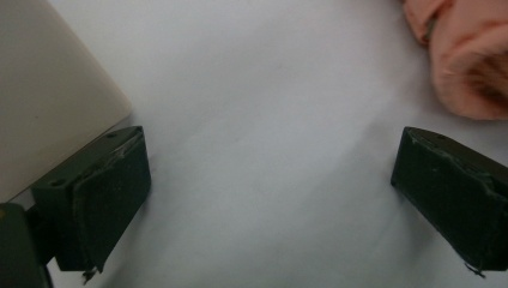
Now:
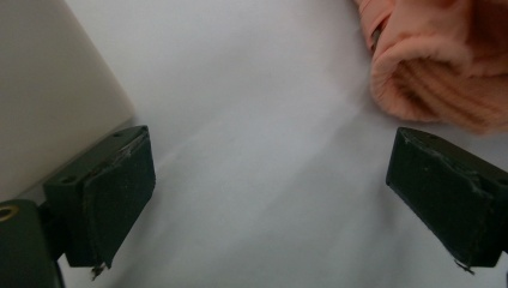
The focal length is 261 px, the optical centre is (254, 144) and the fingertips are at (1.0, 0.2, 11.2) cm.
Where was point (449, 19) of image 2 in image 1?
out of view
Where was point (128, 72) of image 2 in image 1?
[127, 67]
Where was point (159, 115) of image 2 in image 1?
[160, 113]
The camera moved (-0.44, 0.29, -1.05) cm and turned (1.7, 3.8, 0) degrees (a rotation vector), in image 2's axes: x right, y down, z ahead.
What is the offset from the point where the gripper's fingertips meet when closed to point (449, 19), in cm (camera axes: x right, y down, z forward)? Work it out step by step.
In image 1: out of view, so can't triangulate
Estimated depth ≈ 9.8 cm
Right of the camera = (x - centre x) · depth / focal length = (449 - 254) · 9.8 / 261 = 7.3 cm
Down from the camera = (y - centre y) · depth / focal length = (19 - 144) · 9.8 / 261 = -4.7 cm
From the fingertips = (right, down, depth) - fingertips = (7.3, -4.7, 9.8) - (1.0, 0.2, 11.2) = (6.3, -4.9, -1.4) cm
Would the fingertips close on that exact spot? no
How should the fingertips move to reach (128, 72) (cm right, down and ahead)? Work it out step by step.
In image 1: (127, 67)
Lens distortion: small
Without the rotation = (127, 67) rotated by (-1.7, -3.8, 0) degrees = (106, 73)
Parallax in x = 106 - 128 = -22 px
Pixels from centre = 106 - 254 = -148 px
Depth = (focal length · move right - pixels from centre · move ahead) / parallax = (261 · (-0.44) - (-148) · (-1.05)) / (-22) = (-114.84 - 155.4) / (-22) = -270.24 / (-22) = 12.3 cm
Right of the camera = (x - centre x) · depth / focal length = (128 - 254) · 12.3 / 261 = -5.9 cm
Down from the camera = (y - centre y) · depth / focal length = (72 - 144) · 12.3 / 261 = -3.4 cm
From the fingertips = (right, down, depth) - fingertips = (-5.9, -3.4, 12.3) - (1.0, 0.2, 11.2) = (-6.9, -3.6, 1.1) cm
Would the fingertips close on that exact spot? no
